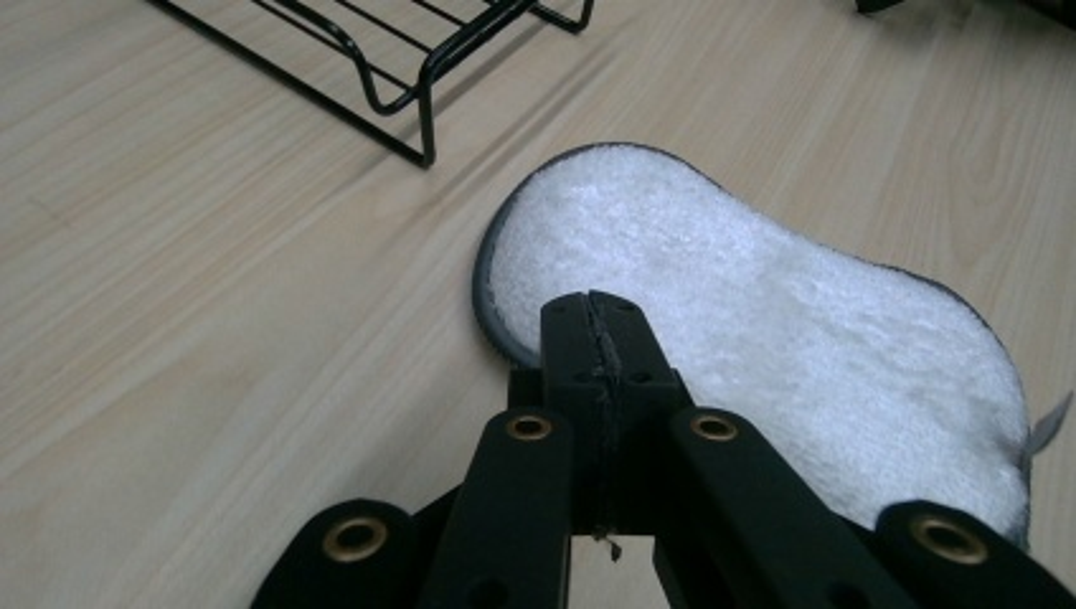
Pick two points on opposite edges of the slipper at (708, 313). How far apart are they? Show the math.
Physical size ≈ 16.5 cm
Edge pixels: (495, 214), (1028, 463)
Size in pixels = sqrt((1028 - 495)^2 + (463 - 214)^2) = 588 px
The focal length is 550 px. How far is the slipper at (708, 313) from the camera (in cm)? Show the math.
Depth = focal length * physical size / size in pixels = 550 * 16.5 / 588 = 15.4 cm
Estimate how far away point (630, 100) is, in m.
0.228
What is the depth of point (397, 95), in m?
0.212
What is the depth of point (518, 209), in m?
0.174
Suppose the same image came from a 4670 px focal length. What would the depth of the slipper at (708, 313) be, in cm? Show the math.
Depth = focal length * physical size / size in pixels = 4670 * 16.5 / 588 = 131.0 cm
